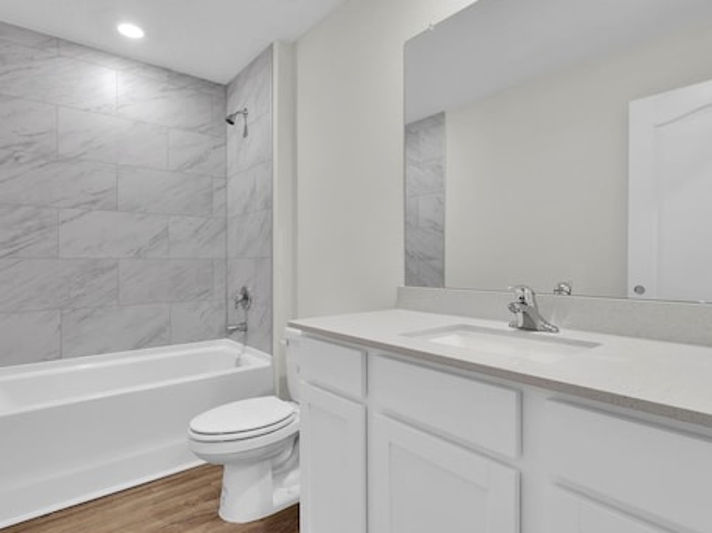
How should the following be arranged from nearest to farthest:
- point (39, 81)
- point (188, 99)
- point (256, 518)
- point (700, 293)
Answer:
1. point (700, 293)
2. point (256, 518)
3. point (39, 81)
4. point (188, 99)

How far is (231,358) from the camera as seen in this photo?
304 centimetres

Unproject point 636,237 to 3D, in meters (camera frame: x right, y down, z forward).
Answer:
(0.79, -0.08, 1.14)

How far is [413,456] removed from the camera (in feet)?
3.42

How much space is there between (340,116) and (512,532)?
1941 mm

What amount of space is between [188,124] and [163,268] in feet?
3.58

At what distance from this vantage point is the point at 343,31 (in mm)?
2148

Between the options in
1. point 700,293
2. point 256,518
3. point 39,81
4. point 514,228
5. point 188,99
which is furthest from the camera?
point 188,99

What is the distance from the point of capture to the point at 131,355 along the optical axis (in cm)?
281

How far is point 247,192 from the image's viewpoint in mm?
2943

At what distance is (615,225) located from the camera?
1.19 metres

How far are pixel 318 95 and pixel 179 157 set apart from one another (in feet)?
4.23

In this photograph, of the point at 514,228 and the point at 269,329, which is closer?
the point at 514,228

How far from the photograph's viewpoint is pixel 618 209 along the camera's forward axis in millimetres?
1178

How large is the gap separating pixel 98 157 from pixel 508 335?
2746mm

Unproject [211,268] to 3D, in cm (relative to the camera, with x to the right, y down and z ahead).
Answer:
(-112, 1, 318)

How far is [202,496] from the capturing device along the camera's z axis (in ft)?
6.59

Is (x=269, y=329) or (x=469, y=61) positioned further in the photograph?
(x=269, y=329)

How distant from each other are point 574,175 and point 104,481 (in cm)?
248

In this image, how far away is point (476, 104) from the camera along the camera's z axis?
5.05 ft

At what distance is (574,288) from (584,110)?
558 millimetres

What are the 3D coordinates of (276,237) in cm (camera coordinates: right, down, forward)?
(-50, -19, 258)
